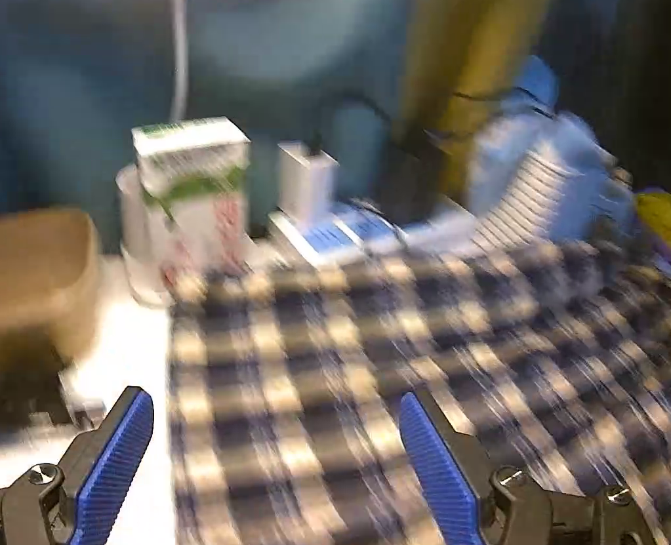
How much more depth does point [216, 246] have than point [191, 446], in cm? 7
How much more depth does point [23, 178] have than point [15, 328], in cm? 6
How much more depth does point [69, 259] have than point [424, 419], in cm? 12
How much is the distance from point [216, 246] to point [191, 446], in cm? 13
